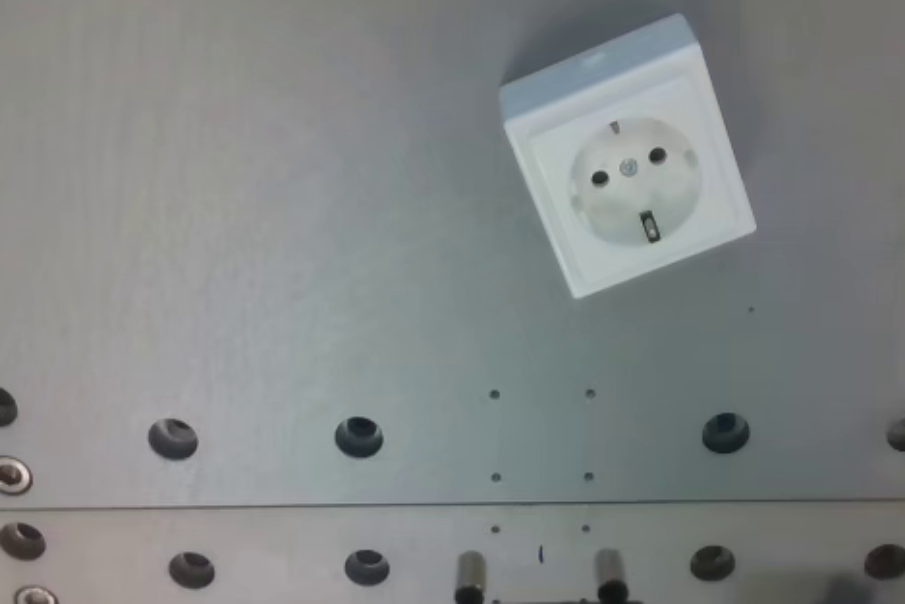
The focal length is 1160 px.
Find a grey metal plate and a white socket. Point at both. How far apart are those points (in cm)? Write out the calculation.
Grey metal plate: at (211, 192), depth ≈ 40.3 cm
White socket: at (618, 136), depth ≈ 35.6 cm
Gap across the image ≈ 13.6 cm
Depth gap = 40.3 - 35.6 = 4.7 cm
Distance = sqrt(gap across the image^2 + depth gap^2) = sqrt(13.6^2 + 4.7^2) = 14.4 cm
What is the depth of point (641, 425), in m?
0.448
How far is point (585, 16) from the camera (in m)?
0.378
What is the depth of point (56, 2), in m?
0.375
